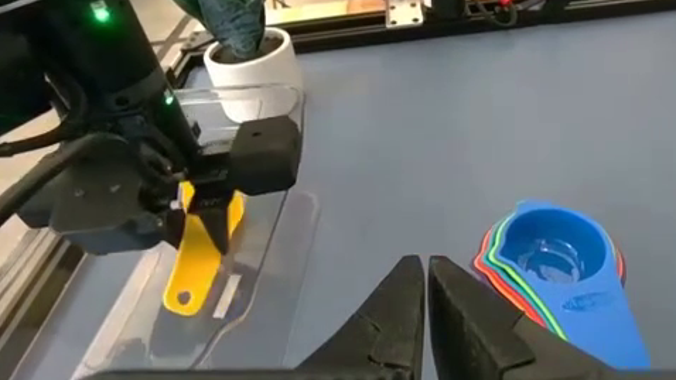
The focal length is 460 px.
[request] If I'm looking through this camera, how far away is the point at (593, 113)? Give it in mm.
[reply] Around 439 millimetres.
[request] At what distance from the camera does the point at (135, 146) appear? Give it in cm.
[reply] About 28.5 centimetres.
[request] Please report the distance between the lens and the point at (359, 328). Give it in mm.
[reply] I'd estimate 69 millimetres.
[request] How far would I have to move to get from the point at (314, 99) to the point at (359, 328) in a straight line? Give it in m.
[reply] The distance is about 0.500 metres.
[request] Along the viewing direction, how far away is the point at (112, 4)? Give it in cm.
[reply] 24.9 centimetres.
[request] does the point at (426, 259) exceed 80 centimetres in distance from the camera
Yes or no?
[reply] no
